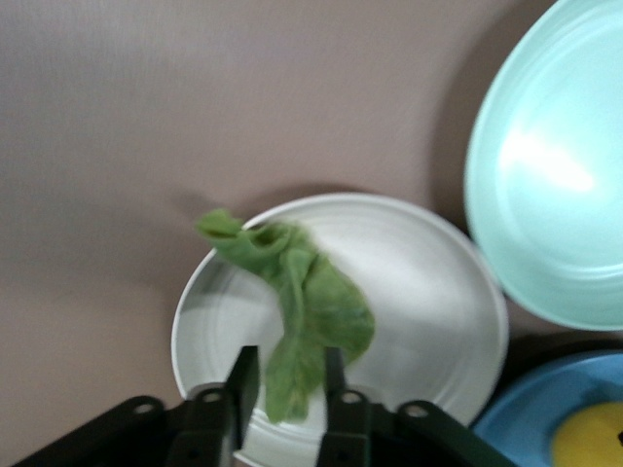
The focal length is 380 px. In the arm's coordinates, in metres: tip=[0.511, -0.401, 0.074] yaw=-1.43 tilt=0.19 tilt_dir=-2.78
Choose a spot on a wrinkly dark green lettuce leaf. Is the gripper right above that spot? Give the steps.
Wrinkly dark green lettuce leaf: at (325, 311)
Spot straight below the gripper: (292, 329)
Error right in the image ~ 0.019 m
Error up in the image ~ 0.010 m
Image right, in the arm's axes = (cos(yaw), sin(yaw)) = (cos(-1.43), sin(-1.43)) = (0.140, -0.990)
Image up, in the arm's axes = (-sin(yaw), cos(yaw)) = (0.990, 0.140)
Move = error right * image right + error up * image up = 0.019 * (0.140, -0.990) + 0.010 * (0.990, 0.140) = (0.013, -0.017) m
Target = tip + move = (0.511, -0.401) + (0.013, -0.017) = (0.524, -0.418) m
Distance to move = sqrt(0.013**2 + (-0.017)**2) = 0.021 m
Lined up (within 0.02 m)? 0.021 >= 0.02, so no
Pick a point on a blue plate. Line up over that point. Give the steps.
Blue plate: at (520, 423)
Spot straight below the gripper: (292, 329)
Error right in the image ~ 0.153 m
Error up in the image ~ -0.091 m
Image right, in the arm's axes = (cos(yaw), sin(yaw)) = (cos(-1.43), sin(-1.43)) = (0.140, -0.990)
Image up, in the arm's axes = (-sin(yaw), cos(yaw)) = (0.990, 0.140)
Move = error right * image right + error up * image up = 0.153 * (0.140, -0.990) + (-0.091) * (0.990, 0.140) = (-0.069, -0.164) m
Target = tip + move = (0.511, -0.401) + (-0.069, -0.164) = (0.442, -0.565) m
Distance to move = sqrt((-0.069)**2 + (-0.164)**2) = 0.178 m
Lined up to begin with (within 0.02 m)? 0.178 >= 0.02, so no
